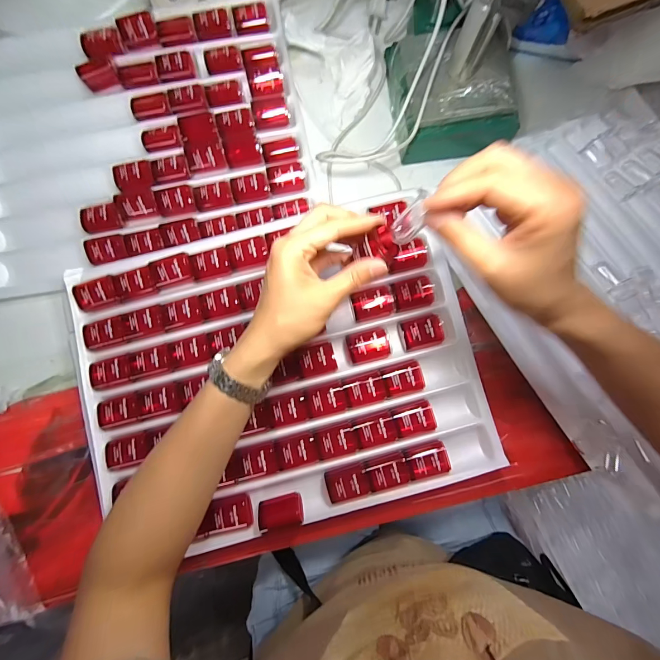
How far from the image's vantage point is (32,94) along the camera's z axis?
0.42 metres

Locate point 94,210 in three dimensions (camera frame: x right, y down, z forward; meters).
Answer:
(-0.268, -0.136, 0.380)

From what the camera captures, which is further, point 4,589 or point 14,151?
point 14,151

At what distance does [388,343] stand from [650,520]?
301mm

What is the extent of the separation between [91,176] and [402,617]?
0.63 meters

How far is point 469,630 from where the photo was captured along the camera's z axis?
238 millimetres

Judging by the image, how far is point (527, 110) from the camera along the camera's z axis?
0.42 meters

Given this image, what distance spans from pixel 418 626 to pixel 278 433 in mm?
186

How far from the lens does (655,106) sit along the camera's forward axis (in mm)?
390

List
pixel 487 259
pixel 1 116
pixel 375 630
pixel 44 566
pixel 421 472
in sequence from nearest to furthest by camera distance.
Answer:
pixel 487 259 < pixel 375 630 < pixel 421 472 < pixel 44 566 < pixel 1 116

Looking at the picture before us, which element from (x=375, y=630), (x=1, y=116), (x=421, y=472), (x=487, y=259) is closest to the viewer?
(x=487, y=259)

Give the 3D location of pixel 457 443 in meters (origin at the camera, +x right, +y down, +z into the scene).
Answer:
(0.135, 0.120, 0.352)

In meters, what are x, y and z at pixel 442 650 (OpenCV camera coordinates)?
(0.077, 0.219, 0.228)

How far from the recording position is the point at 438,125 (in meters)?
0.37

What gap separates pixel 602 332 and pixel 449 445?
19.0cm

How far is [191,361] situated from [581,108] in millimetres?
537

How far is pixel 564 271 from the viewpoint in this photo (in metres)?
0.19

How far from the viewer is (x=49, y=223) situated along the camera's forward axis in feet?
1.43

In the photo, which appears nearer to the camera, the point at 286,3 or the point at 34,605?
the point at 34,605

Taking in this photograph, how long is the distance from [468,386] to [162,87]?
1.605ft

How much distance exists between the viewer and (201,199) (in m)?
0.38

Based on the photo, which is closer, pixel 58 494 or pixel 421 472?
pixel 421 472

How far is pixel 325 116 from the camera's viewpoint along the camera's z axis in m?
0.41
